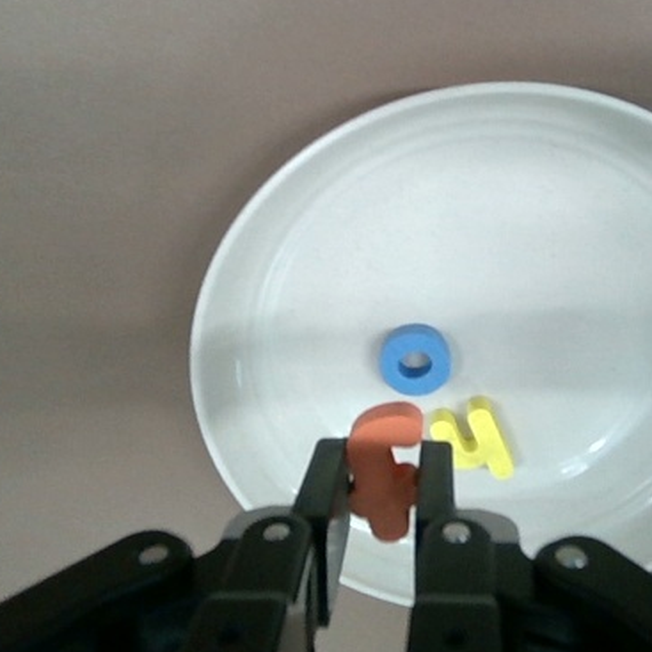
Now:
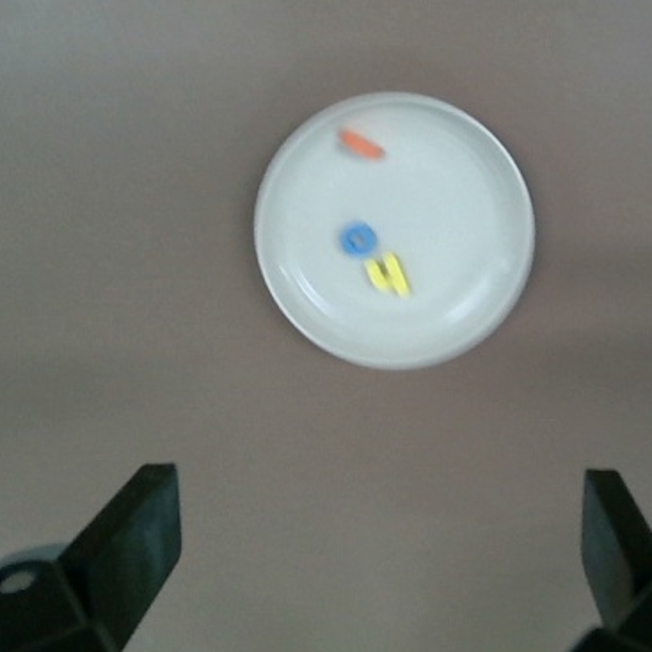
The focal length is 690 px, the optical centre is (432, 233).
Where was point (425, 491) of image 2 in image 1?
out of view
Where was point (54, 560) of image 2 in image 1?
on the gripper
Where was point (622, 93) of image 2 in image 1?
out of view
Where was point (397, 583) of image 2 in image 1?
out of view
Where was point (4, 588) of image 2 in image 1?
on the gripper
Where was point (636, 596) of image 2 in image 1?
on the gripper
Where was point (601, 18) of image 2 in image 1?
out of view
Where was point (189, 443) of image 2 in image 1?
out of view
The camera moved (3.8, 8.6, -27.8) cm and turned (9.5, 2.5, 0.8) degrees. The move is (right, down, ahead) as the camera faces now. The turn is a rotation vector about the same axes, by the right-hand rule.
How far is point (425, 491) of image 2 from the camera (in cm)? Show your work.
In image 1: out of view, so can't triangulate
Depth ≈ 55.2 cm
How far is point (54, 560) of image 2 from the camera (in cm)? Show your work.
In image 1: it moves with the camera, so can't triangulate
Depth ≈ 11.3 cm
